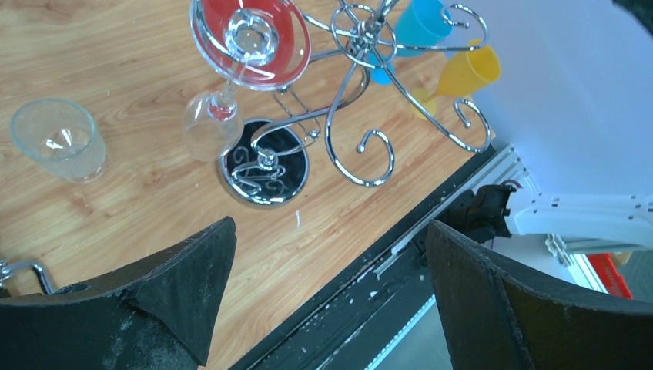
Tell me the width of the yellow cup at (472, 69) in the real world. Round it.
I'd estimate 8 centimetres.
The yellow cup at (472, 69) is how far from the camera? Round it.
The depth is 56 centimetres.
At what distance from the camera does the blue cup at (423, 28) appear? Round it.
I'd say 54 centimetres.
